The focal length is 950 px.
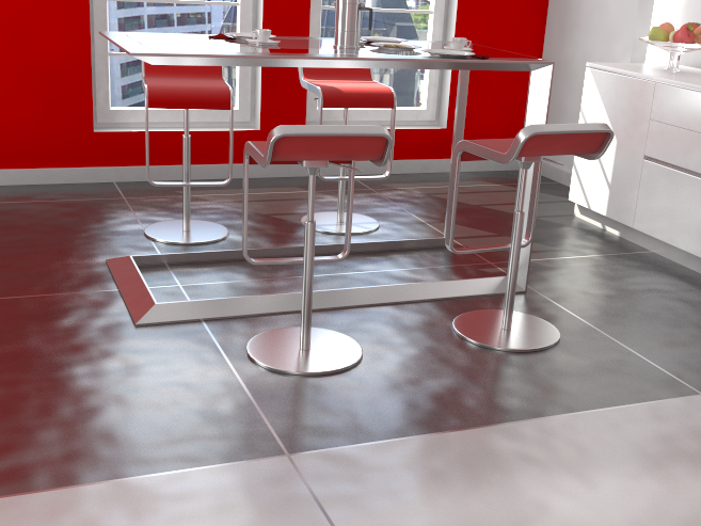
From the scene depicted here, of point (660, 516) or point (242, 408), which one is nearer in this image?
point (660, 516)

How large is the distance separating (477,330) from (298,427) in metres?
1.07

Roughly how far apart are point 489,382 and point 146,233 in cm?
213

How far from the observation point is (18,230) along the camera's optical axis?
4.62 meters

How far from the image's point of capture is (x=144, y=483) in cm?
251

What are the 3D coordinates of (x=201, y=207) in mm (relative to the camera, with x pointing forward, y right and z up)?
(5228, -821, 304)

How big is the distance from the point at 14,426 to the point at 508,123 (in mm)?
4546

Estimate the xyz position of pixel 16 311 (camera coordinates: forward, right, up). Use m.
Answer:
(3.63, -1.27, -0.18)

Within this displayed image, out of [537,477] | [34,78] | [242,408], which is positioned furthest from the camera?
[34,78]

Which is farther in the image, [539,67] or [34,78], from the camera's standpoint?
[34,78]

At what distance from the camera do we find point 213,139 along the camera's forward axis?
583cm

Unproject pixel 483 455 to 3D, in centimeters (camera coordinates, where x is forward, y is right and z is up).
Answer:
(275, 39, -56)

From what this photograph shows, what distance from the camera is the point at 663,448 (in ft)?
9.34

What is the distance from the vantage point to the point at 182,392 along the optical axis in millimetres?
3042

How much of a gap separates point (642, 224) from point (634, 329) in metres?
1.23

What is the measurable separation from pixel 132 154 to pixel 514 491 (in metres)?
3.78

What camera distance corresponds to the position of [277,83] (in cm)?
586

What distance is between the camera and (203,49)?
11.4ft

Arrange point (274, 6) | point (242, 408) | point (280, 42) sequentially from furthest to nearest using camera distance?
point (274, 6) > point (280, 42) > point (242, 408)

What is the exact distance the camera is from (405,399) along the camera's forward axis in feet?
10.1

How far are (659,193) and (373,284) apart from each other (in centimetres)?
163

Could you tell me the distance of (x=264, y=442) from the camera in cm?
276
